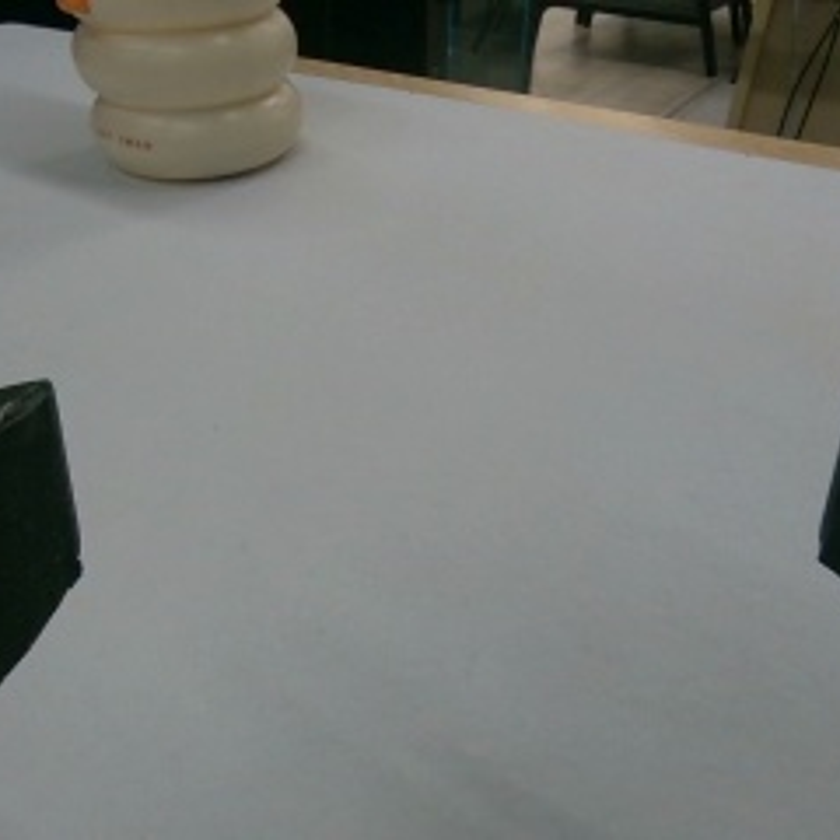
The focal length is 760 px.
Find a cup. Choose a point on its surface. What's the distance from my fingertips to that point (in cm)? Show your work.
Where the fingertips would meet: pixel (454, 463), depth ≈ 11.2 cm
Cup: pixel (187, 89), depth ≈ 32.8 cm
Ahead = object depth - fingertip depth = 32.8 - 11.2 = 21.6 cm
Right of the fingertips ≈ -9.8 cm
Down from the fingertips ≈ -14.9 cm
Total distance = sqrt(ahead^2 + right^2 + down^2) = sqrt(21.6^2 + (-9.8)^2 + (-14.9)^2) = 28.0 cm
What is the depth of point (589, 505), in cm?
19.1
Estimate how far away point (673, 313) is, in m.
0.26
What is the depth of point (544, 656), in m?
0.16
